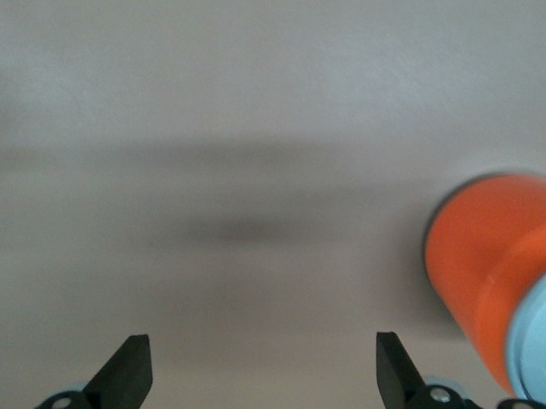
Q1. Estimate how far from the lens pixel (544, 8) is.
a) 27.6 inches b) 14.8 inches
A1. b

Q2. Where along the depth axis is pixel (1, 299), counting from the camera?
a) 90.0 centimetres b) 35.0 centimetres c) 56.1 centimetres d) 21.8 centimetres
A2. c

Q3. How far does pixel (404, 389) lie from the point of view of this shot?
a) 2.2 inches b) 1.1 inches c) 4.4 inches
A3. c

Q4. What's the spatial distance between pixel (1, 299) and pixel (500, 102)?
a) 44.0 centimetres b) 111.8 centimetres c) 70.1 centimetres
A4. c

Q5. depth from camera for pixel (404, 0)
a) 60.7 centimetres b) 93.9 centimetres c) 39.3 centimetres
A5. c

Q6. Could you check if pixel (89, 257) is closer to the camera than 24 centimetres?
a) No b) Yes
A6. a

